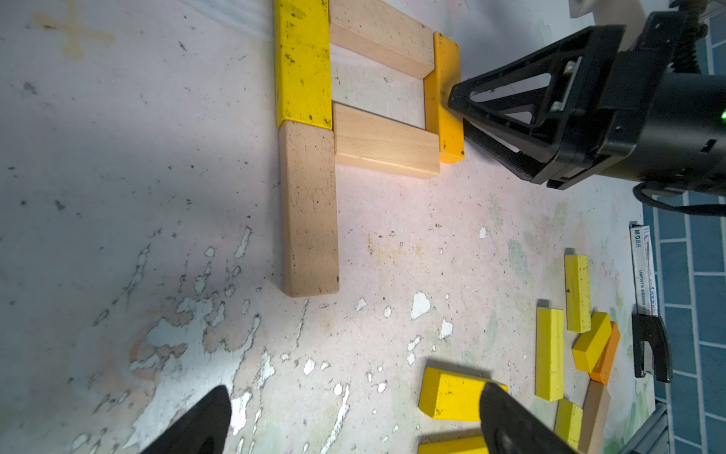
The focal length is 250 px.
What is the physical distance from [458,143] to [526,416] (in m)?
0.18

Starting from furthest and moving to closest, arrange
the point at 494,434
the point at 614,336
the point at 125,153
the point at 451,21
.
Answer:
1. the point at 614,336
2. the point at 451,21
3. the point at 125,153
4. the point at 494,434

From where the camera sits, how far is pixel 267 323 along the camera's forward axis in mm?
138

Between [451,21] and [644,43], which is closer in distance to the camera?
[644,43]

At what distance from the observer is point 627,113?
12.2 centimetres

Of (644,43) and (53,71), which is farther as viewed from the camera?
(644,43)

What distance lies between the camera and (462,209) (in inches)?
8.84

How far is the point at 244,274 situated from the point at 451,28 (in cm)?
26.1

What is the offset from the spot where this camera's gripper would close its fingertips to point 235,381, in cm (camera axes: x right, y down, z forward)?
(-6.1, 1.5, 3.4)

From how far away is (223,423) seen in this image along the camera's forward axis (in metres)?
0.09

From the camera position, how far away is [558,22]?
0.35 meters

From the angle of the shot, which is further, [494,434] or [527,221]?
[527,221]

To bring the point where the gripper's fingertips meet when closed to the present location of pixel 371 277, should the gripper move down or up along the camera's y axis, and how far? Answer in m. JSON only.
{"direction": "up", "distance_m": 0.029}

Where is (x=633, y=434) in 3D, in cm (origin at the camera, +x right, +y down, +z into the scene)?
(48.1, 30.5, 43.5)

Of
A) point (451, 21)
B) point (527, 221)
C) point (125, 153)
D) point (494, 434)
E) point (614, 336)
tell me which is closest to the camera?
point (494, 434)

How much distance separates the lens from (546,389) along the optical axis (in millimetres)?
264

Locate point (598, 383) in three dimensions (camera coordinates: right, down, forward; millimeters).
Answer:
(326, 175, 338)

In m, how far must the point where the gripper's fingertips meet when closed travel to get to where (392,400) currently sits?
0.10

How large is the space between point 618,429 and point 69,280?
65.8 cm

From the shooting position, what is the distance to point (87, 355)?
10.3cm

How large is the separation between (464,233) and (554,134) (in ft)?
0.32

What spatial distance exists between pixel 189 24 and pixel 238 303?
0.434 feet

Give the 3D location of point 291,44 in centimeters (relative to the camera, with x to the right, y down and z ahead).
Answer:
(-3.5, -10.2, 13.9)

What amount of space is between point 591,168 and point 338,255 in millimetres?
154

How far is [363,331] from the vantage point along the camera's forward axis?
0.17 m

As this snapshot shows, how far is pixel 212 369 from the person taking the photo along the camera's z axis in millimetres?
124

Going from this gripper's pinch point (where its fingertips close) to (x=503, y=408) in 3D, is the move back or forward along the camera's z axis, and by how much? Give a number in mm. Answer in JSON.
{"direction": "back", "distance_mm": 17}
